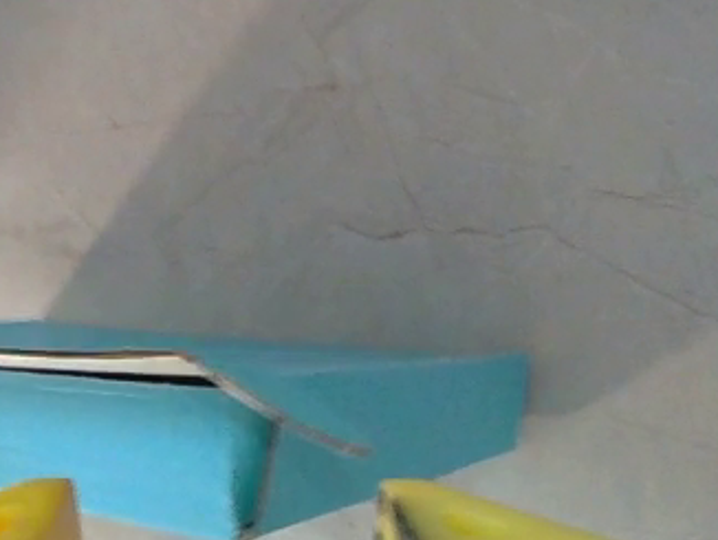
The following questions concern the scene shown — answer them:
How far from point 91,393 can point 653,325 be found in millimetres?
155

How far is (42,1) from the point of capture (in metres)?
0.349

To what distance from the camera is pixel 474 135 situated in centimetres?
26.6

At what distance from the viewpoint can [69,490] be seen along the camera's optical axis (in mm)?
87

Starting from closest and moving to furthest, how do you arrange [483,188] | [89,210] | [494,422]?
[494,422], [483,188], [89,210]

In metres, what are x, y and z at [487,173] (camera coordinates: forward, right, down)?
(0.264, 0.037, -0.029)

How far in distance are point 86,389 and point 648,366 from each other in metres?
0.155

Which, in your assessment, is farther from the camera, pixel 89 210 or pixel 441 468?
pixel 89 210

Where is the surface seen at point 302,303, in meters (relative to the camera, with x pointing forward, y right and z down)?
(0.293, -0.019, 0.011)

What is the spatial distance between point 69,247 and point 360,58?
0.478 feet

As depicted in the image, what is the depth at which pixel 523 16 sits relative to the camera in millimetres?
259

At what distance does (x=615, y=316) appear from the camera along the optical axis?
0.819ft

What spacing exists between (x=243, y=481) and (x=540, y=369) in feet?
0.448

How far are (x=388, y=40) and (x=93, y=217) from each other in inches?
5.48

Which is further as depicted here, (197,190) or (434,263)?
(197,190)

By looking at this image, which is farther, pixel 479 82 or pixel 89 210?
pixel 89 210

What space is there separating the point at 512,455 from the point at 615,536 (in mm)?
33

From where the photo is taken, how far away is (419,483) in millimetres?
92

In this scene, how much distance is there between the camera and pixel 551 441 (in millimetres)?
258

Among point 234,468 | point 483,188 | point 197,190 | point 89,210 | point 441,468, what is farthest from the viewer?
point 89,210

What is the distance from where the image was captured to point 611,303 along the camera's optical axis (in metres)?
0.250

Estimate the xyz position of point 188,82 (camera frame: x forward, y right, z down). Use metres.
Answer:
(0.314, -0.063, -0.070)

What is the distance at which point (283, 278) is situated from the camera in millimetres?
296
